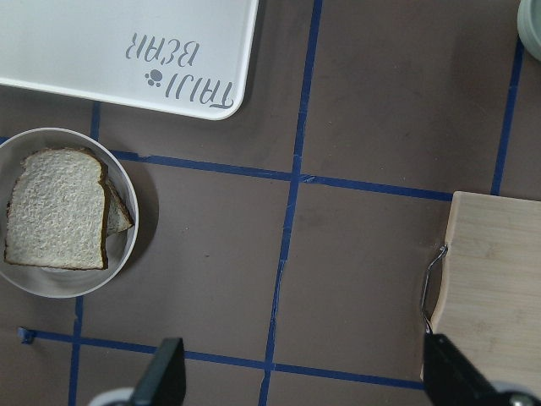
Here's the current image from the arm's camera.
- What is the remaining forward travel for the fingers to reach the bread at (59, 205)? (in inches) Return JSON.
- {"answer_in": 11.1}
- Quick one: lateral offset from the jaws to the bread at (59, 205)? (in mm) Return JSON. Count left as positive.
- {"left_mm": 251}
